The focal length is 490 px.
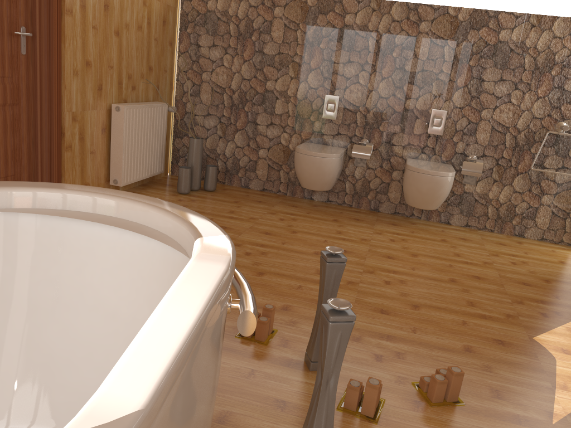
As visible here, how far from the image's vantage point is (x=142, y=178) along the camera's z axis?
13.1ft

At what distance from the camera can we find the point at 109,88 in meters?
3.54

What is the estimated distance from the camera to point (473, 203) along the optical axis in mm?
4103

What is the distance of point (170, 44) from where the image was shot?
4.29m

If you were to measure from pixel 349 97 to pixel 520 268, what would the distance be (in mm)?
1886

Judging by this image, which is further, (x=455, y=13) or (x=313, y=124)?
(x=313, y=124)

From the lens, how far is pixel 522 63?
3.77m

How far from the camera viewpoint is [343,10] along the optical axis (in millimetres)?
3985

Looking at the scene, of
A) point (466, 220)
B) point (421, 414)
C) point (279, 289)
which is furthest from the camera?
point (466, 220)

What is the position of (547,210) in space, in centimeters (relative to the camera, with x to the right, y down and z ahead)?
(211, -3, 398)

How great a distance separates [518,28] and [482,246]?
1.66 metres

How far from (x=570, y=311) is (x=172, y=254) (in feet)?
7.95

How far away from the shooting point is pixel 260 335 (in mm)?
2017

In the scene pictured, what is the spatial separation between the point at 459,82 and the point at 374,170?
0.97 meters

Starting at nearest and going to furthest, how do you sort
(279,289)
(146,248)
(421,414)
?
(146,248)
(421,414)
(279,289)

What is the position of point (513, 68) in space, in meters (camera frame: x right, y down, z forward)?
(1.75, -1.12, 3.79)

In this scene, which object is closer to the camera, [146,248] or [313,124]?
[146,248]

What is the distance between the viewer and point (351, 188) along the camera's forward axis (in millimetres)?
4315

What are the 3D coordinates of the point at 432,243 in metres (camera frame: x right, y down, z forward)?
(1.09, 0.22, 3.64)

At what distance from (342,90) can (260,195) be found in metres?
1.14

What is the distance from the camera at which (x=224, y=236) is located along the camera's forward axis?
112 centimetres

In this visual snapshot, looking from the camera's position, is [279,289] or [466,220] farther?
[466,220]

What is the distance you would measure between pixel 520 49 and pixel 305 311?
280 centimetres
